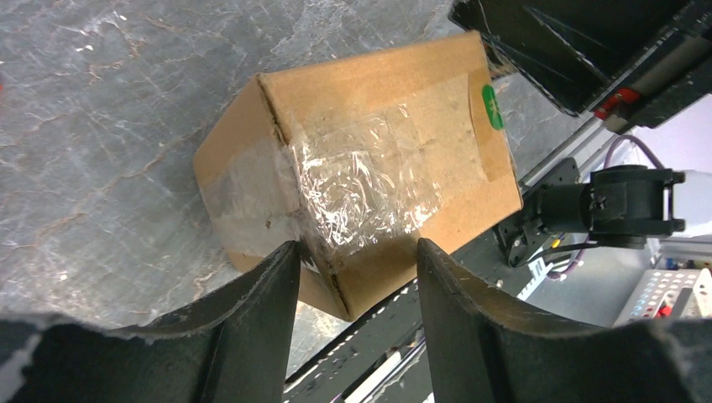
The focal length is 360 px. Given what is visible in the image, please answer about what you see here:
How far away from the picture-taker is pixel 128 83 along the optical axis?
252 millimetres

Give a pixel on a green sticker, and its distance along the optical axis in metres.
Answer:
[491, 106], 0.179 metres

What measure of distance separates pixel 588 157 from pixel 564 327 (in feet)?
1.986

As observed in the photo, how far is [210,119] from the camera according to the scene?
11.01 inches

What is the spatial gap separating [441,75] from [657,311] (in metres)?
0.619

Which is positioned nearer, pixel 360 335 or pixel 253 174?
pixel 253 174

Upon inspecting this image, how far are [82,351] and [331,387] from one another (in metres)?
0.325

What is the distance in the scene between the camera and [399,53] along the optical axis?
0.487 feet

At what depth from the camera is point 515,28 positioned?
163 millimetres

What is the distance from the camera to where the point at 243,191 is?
17.8 cm

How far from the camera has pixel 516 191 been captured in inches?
7.39

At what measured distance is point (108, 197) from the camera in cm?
24.4

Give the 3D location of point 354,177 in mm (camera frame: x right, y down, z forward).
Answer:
(-3, -9, 134)

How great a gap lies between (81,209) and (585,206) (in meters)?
0.484

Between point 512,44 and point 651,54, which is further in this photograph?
point 512,44

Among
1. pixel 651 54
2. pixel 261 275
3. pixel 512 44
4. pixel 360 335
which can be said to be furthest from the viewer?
pixel 360 335

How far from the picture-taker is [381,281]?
0.139 m

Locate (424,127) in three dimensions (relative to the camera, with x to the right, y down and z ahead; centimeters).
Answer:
(2.7, -3.2, 15.4)
